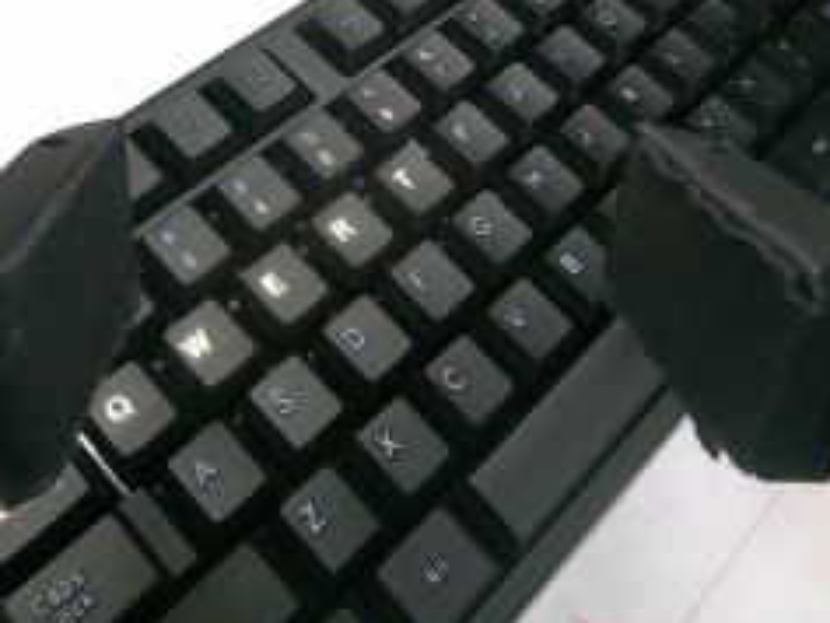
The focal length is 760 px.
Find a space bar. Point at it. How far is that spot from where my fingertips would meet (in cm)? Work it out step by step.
Where the fingertips would meet: at (356, 212), depth ≈ 10.8 cm
Space bar: at (551, 453), depth ≈ 14.4 cm
Forward = object depth - fingertip depth = 14.4 - 10.8 = 3.6 cm
Right of the fingertips ≈ 3.9 cm
Down from the fingertips ≈ 4.4 cm
Total distance = √(forward² + right² + down²) = √(3.6² + 3.9² + 4.4²) = 6.9 cm
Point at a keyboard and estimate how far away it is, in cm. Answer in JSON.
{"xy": [386, 411], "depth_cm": 14.2}
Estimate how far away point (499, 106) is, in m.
0.18
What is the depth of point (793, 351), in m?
0.08
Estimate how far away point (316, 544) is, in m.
0.13
